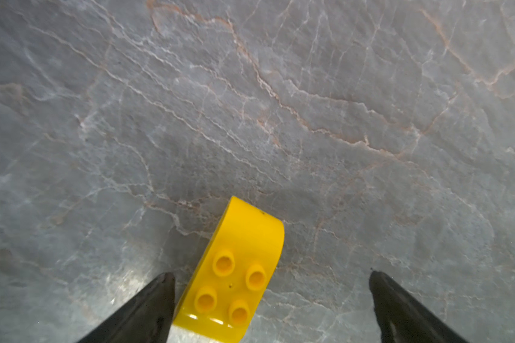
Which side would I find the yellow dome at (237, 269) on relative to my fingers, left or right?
Left.
